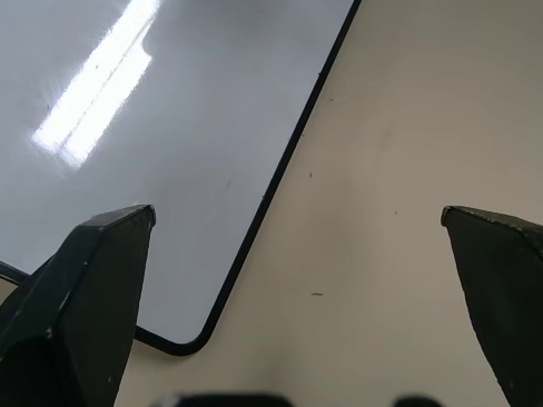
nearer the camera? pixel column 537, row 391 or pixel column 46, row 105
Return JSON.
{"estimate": "pixel column 537, row 391"}
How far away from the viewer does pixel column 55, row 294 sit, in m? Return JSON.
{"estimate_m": 0.062}
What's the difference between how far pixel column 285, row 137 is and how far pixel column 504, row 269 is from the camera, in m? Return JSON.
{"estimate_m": 0.156}
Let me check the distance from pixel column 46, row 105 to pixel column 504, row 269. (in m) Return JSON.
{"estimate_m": 0.165}
